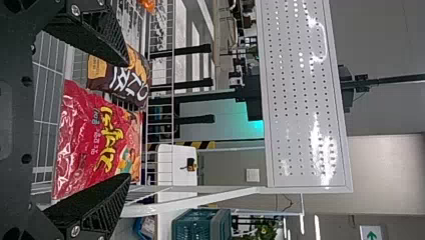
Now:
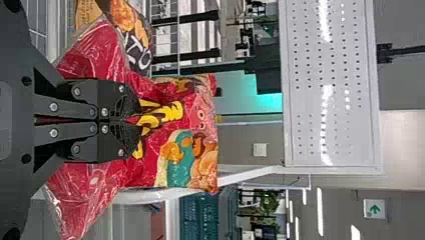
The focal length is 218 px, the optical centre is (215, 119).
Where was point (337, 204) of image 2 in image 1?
[333, 231]
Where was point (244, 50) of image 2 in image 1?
[237, 78]
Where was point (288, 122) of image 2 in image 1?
[269, 146]
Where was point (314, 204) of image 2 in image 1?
[312, 234]
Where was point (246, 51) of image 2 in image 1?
[239, 79]
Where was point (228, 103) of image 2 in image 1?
[220, 129]
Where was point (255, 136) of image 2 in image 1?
[247, 162]
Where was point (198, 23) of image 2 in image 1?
[193, 54]
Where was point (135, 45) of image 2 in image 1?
[135, 80]
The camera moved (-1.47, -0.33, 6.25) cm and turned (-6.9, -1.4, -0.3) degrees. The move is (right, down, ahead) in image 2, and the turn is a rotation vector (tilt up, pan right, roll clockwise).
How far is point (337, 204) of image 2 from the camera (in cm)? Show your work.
Same point in image 1: (333, 231)
Lens distortion: small
Corrected for the turn = (333, 231) rotated by (6.9, 1.4, 0.3) degrees = (333, 201)
Shift in x = 333 - 337 = -4 px, too small to triangulate
Depth ≈ 278.7 cm
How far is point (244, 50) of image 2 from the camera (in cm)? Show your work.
Same point in image 1: (237, 78)
Lens distortion: small
Corrected for the turn = (237, 78) rotated by (6.9, 1.4, 0.3) degrees = (243, 50)
Shift in x = 243 - 244 = -1 px, too small to triangulate
Depth ≈ 877.6 cm
